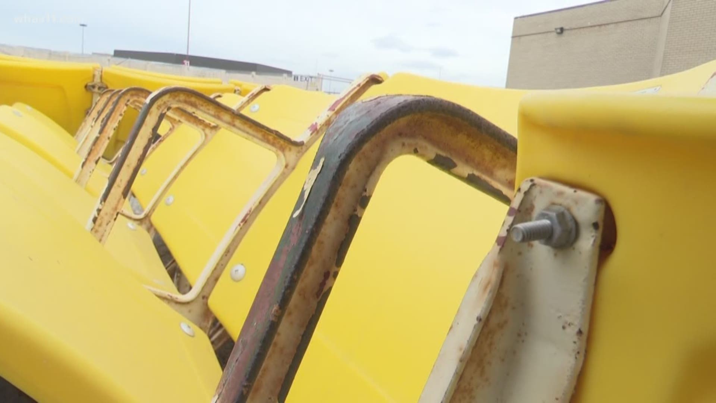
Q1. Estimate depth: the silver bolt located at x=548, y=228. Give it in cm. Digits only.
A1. 33.4

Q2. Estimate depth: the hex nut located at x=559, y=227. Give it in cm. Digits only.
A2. 33.4

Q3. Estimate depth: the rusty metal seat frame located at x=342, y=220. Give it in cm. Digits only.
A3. 38.3

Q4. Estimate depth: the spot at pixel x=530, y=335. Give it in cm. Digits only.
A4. 35.0

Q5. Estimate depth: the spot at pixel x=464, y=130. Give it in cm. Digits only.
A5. 39.7

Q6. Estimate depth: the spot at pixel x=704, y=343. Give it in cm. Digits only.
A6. 29.8

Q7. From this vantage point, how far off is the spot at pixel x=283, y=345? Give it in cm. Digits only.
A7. 38.4

